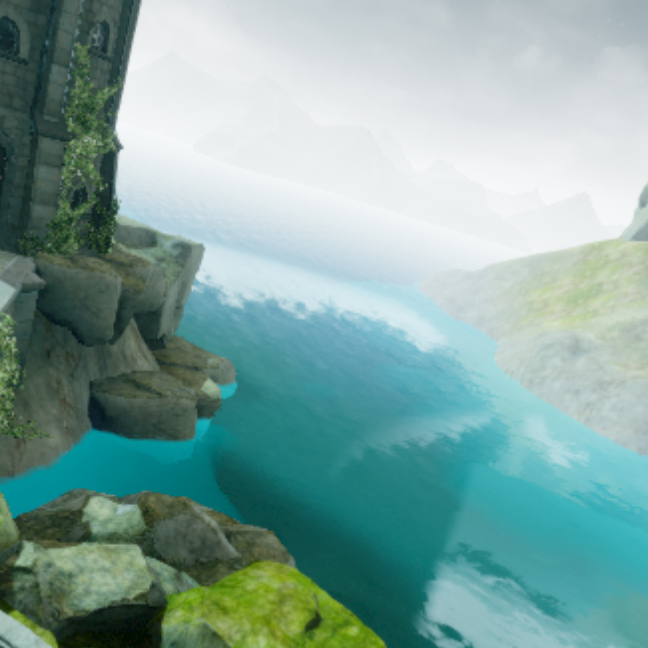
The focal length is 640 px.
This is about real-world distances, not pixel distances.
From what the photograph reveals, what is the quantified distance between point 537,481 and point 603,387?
9.92 metres

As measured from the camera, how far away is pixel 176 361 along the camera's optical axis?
2648 cm

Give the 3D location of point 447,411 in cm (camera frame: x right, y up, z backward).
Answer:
(875, -638, -4568)

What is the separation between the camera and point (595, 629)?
29498mm

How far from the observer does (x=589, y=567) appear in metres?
32.5

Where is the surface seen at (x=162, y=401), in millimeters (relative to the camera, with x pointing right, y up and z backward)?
(-5531, -2696, -21480)

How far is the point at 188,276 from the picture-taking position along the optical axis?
29462 mm

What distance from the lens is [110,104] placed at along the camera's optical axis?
22266 millimetres

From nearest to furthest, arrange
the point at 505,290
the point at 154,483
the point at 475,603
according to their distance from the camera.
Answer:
1. the point at 154,483
2. the point at 475,603
3. the point at 505,290

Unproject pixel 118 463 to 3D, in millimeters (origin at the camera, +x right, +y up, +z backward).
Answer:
(-7113, -4861, -21642)

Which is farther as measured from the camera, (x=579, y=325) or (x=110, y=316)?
(x=579, y=325)

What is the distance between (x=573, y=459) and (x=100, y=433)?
89.8 feet

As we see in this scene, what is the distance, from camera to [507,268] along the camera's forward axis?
235 feet

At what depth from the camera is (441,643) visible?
2630cm

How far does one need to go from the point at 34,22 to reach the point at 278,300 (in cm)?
5141

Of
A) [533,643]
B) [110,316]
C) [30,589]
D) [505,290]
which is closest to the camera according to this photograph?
[30,589]

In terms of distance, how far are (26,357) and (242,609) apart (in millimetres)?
12332

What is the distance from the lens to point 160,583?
11.6 metres

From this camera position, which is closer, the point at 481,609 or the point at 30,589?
the point at 30,589

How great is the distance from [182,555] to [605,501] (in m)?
28.5

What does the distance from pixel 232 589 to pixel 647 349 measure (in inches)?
1662

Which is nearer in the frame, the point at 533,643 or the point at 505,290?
the point at 533,643

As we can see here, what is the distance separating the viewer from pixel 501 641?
29080 mm
